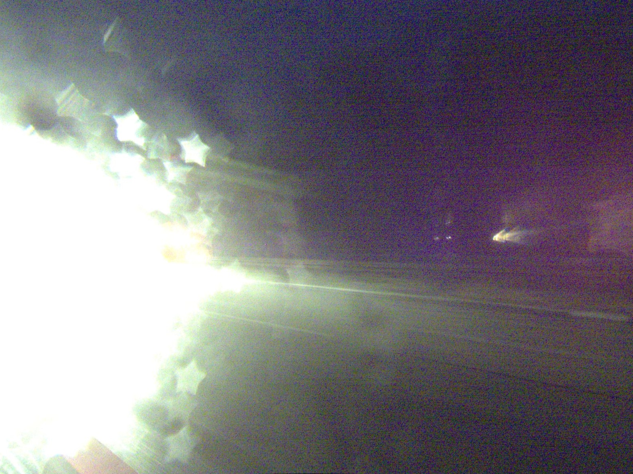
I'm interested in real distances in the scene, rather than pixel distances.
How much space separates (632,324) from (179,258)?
16.7 m

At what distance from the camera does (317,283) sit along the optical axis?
40.4ft

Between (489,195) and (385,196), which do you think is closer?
(489,195)

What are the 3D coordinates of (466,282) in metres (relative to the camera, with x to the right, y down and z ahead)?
(3.77, 1.11, 9.98)

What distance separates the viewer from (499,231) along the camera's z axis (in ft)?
100

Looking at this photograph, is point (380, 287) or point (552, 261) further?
point (380, 287)

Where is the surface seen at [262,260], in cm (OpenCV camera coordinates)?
(-197, 86, 1448)

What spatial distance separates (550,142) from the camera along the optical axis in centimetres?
3050

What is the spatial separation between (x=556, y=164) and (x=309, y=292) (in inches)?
1048

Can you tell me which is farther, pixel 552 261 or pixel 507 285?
pixel 507 285

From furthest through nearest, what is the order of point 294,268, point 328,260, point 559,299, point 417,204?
point 417,204
point 294,268
point 328,260
point 559,299

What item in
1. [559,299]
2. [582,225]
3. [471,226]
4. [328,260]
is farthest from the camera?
[471,226]

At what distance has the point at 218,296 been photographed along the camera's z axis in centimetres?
1065

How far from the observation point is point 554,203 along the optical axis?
29595 millimetres

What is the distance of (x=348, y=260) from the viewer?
43.2ft

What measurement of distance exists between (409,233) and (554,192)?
11.5 metres

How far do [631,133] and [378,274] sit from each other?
103 feet

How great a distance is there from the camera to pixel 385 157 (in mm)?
38504

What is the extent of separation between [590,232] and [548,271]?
22.8 meters

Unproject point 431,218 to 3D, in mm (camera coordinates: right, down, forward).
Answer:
(10646, -1685, 36819)

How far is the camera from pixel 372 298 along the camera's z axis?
1078 centimetres

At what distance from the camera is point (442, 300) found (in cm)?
947

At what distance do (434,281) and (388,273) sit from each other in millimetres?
1614
